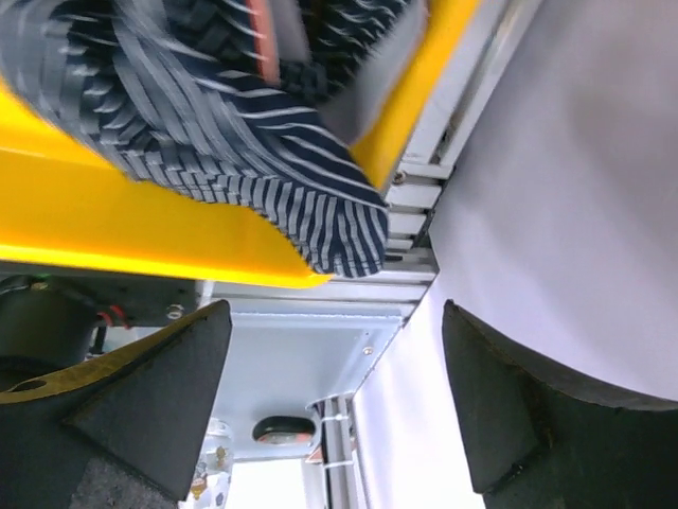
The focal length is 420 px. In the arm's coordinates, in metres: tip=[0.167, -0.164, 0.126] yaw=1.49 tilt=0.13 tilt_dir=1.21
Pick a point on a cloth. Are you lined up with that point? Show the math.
Cloth: at (173, 87)
Spot straight below the gripper: (321, 214)
Gap right in the picture ≈ -0.045 m
Gap up in the picture ≈ 0.056 m
Picture right, in the arm's axes = (cos(yaw), sin(yaw)) = (cos(1.49), sin(1.49)) = (0.081, 0.997)
Picture up, in the arm's axes = (-sin(yaw), cos(yaw)) = (-0.997, 0.081)
Move = gap right × picture right + gap up × picture up = -0.045 × (0.081, 0.997) + 0.056 × (-0.997, 0.081) = (-0.059, -0.040) m
Goal = tip + move = (0.167, -0.164) + (-0.059, -0.040) = (0.108, -0.204) m
Distance to move = √((-0.059)² + (-0.040)²) = 0.071 m
Lined up (within 0.02 m)? 0.071 ≥ 0.02, so no
